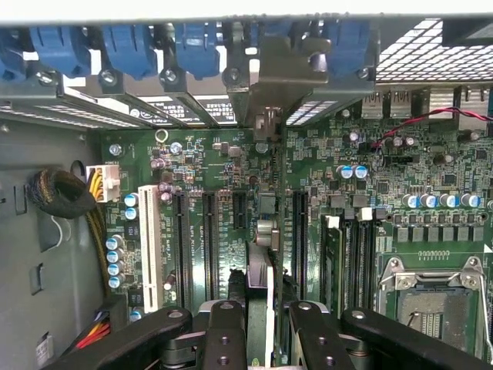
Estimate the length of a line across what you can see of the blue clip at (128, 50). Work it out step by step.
Real span: about 1.3 cm
Edge pixels: (108, 55), (152, 45)
Span in the image = sqrt((152 - 108)^2 + (55 - 45)^2) = 45 px
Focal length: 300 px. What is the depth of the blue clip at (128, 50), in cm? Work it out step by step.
Distance from the camera = focal length * real span / span in the image = 300 * 1.3 / 45 = 8.7 cm
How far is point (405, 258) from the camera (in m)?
0.212
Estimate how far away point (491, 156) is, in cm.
20.6
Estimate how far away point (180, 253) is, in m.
0.211
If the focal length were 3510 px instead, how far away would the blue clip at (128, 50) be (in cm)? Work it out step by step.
Distance from the camera = focal length * real span / span in the image = 3510 * 1.3 / 45 = 101.4 cm
